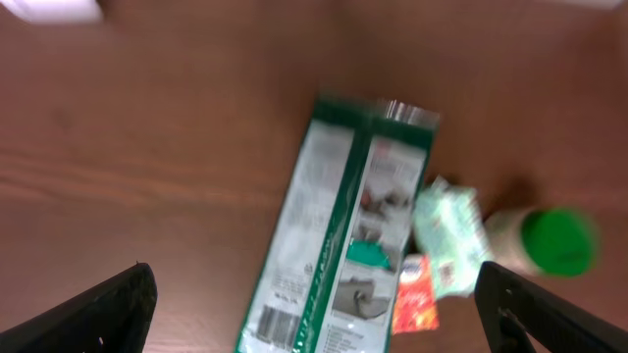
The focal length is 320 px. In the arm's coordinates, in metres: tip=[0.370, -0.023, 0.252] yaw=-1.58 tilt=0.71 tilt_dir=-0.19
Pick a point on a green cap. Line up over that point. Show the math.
Green cap: at (556, 229)
Spot straight below the gripper: (275, 271)
Gap right in the picture ~ 0.270 m
Gap up in the picture ~ 0.039 m
Picture right, in the arm's axes = (cos(yaw), sin(yaw)) = (cos(-1.58), sin(-1.58)) = (-0.009, -1.000)
Picture up, in the arm's axes = (-sin(yaw), cos(yaw)) = (1.000, -0.009)
Move = gap right * picture right + gap up * picture up = 0.270 * (-0.009, -1.000) + 0.039 * (1.000, -0.009) = (0.037, -0.270) m
New position = tip + move = (0.370, -0.023) + (0.037, -0.270) = (0.407, -0.293) m
Length of the move = sqrt(0.037**2 + (-0.270)**2) = 0.273 m
Lined up before moving (within 0.02 m)? 0.273 >= 0.02, so no
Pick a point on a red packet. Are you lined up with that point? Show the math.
Red packet: at (415, 317)
Spot straight below the gripper: (275, 271)
Gap right in the picture ~ 0.146 m
Gap up in the picture ~ -0.047 m
Picture right, in the arm's axes = (cos(yaw), sin(yaw)) = (cos(-1.58), sin(-1.58)) = (-0.009, -1.000)
Picture up, in the arm's axes = (-sin(yaw), cos(yaw)) = (1.000, -0.009)
Move = gap right * picture right + gap up * picture up = 0.146 * (-0.009, -1.000) + (-0.047) * (1.000, -0.009) = (-0.048, -0.146) m
New position = tip + move = (0.370, -0.023) + (-0.048, -0.146) = (0.322, -0.169) m
Length of the move = sqrt((-0.048)**2 + (-0.146)**2) = 0.154 m
Lined up (within 0.02 m)? 0.154 >= 0.02, so no
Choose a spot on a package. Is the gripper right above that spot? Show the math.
Package: at (326, 290)
Spot straight below the gripper: (275, 271)
Gap right in the picture ~ 0.048 m
Gap up in the picture ~ -0.019 m
Picture right, in the arm's axes = (cos(yaw), sin(yaw)) = (cos(-1.58), sin(-1.58)) = (-0.009, -1.000)
Picture up, in the arm's axes = (-sin(yaw), cos(yaw)) = (1.000, -0.009)
Move = gap right * picture right + gap up * picture up = 0.048 * (-0.009, -1.000) + (-0.019) * (1.000, -0.009) = (-0.019, -0.048) m
New position = tip + move = (0.370, -0.023) + (-0.019, -0.048) = (0.351, -0.071) m
Length of the move = sqrt((-0.019)**2 + (-0.048)**2) = 0.052 m
Lined up (within 0.02 m)? 0.052 >= 0.02, so no
